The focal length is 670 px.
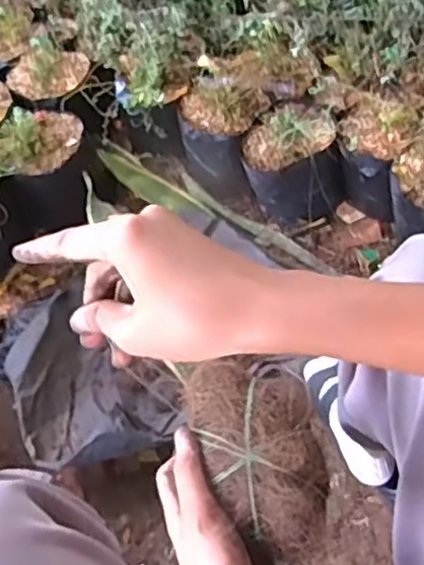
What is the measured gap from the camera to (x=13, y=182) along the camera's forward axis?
3.474 ft

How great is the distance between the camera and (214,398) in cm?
43.0

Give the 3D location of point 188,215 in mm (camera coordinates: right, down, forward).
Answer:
(-40, -116, 1149)

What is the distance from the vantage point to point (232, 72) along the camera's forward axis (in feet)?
3.470

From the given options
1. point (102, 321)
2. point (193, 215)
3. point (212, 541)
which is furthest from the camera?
point (193, 215)

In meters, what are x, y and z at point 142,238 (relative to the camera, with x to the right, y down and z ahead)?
(-0.033, -0.021, 0.321)

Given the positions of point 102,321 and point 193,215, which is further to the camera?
point 193,215

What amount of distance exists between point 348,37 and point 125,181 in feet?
1.514

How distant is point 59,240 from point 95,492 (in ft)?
2.224

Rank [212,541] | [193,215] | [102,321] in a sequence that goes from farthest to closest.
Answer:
[193,215]
[212,541]
[102,321]

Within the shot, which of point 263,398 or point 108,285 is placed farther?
point 263,398

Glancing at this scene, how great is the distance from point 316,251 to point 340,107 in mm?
234

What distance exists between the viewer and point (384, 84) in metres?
1.004

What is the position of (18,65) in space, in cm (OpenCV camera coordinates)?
(-34.0, -38.4, 117.7)

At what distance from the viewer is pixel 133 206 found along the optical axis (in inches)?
46.16

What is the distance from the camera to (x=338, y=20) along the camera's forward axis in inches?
41.73

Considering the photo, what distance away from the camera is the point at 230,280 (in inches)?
12.46

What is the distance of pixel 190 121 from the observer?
3.519ft

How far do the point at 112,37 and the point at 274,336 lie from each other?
942 mm

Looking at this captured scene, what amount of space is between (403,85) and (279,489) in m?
0.801

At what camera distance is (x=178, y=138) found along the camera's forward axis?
3.787 feet

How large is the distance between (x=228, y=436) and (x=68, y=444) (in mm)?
612

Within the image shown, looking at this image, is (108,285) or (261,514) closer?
(108,285)
